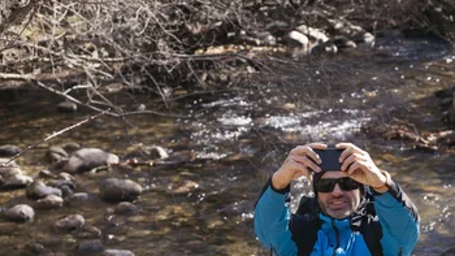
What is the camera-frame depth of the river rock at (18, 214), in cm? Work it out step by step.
Opposite edges: (2, 213), (35, 213)
True span across the line of sight ~ 37.2 cm
Span in pixels = 35 - 2 = 33 px
Focal length ~ 880 px
Distance = focal length * true span / span in pixels = 880 * 37.2 / 33 = 992.0 cm
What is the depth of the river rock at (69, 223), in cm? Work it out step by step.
Opposite edges: (53, 226), (85, 220)
True span across the line of sight ~ 35.7 cm
Span in pixels = sqrt((85 - 53)**2 + (226 - 220)**2) = 33 px
Distance = focal length * true span / span in pixels = 880 * 35.7 / 33 = 952.0 cm
